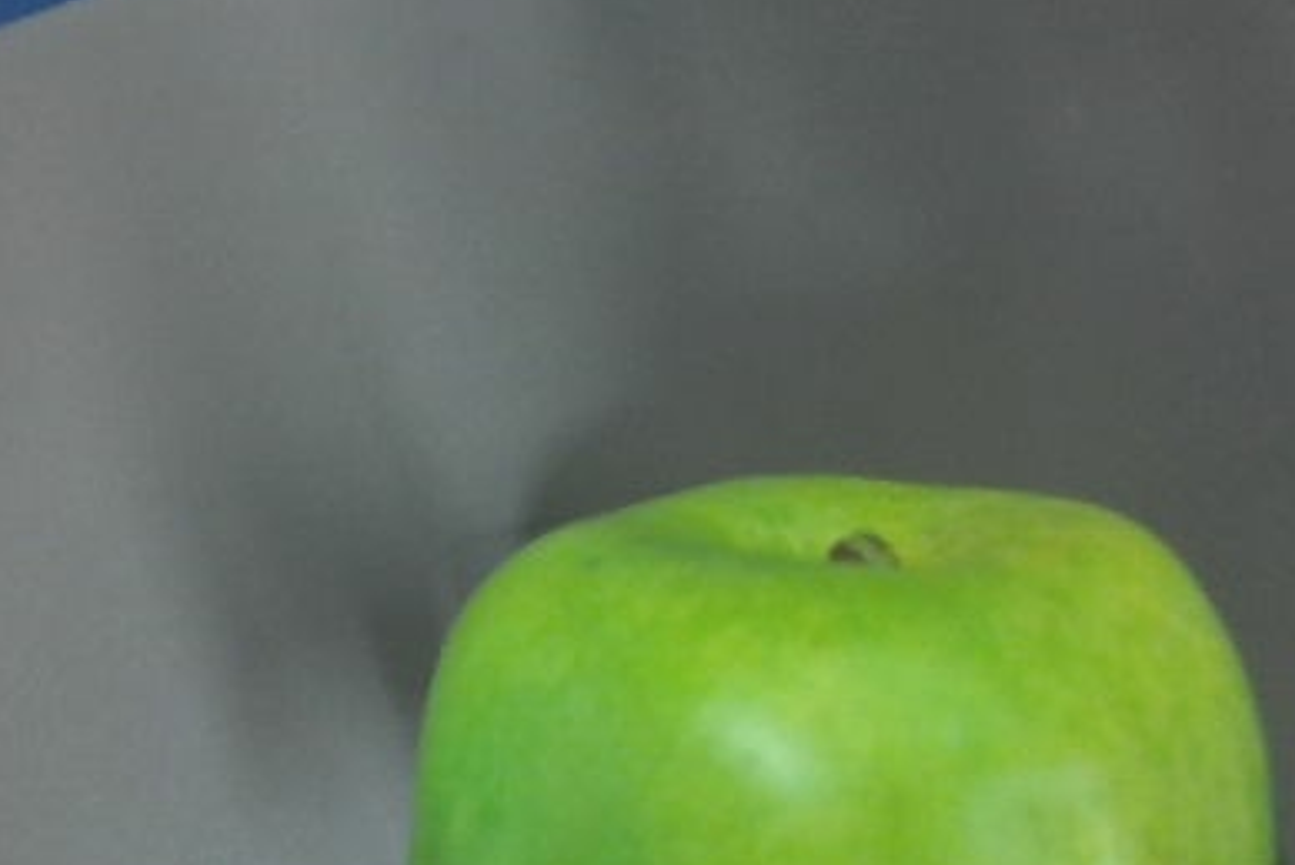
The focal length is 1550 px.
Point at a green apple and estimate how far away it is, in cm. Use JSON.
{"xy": [846, 849], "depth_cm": 11.3}
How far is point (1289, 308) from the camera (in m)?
0.187
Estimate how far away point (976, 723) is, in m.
0.117
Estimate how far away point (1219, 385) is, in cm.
18.8
